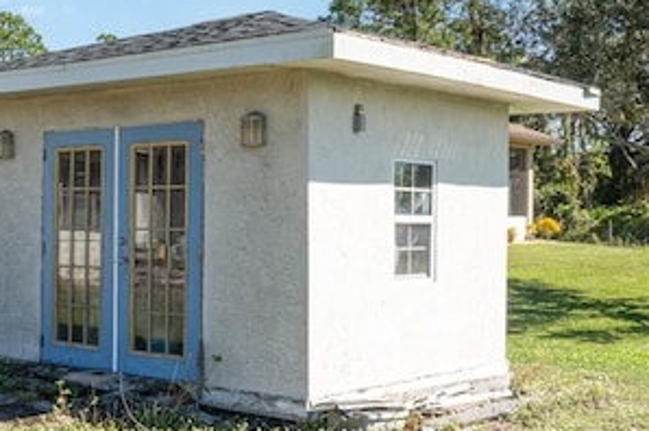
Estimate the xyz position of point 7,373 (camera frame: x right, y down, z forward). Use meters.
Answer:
(-2.65, 1.33, 8.51)

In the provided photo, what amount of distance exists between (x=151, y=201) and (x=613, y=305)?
12.2 m

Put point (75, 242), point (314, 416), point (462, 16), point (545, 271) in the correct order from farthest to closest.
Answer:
1. point (462, 16)
2. point (545, 271)
3. point (75, 242)
4. point (314, 416)

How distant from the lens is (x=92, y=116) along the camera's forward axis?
823cm

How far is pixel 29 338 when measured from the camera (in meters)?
8.70

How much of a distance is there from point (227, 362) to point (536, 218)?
1123 inches

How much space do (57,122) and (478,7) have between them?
70.2 feet

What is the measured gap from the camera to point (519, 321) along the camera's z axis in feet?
52.9

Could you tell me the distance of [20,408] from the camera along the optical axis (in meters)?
7.47

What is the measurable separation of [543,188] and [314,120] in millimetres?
29783

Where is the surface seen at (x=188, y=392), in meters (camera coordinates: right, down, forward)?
(-0.98, 1.28, 7.47)

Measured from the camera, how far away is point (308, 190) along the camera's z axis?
23.1 feet

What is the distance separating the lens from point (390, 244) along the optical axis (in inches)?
308

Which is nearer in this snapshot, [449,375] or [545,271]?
[449,375]

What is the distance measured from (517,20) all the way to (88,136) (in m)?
11.3

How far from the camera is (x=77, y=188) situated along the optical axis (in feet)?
27.4

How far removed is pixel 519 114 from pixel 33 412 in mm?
5262

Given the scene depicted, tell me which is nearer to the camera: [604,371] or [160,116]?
[160,116]

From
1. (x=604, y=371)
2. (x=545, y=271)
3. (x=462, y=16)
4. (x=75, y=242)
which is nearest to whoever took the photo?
(x=75, y=242)

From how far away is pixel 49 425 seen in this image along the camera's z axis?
681cm

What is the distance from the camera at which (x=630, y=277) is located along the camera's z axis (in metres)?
21.9

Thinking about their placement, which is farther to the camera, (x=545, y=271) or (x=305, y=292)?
(x=545, y=271)

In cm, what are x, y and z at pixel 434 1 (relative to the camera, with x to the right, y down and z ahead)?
(337, -671, 3365)
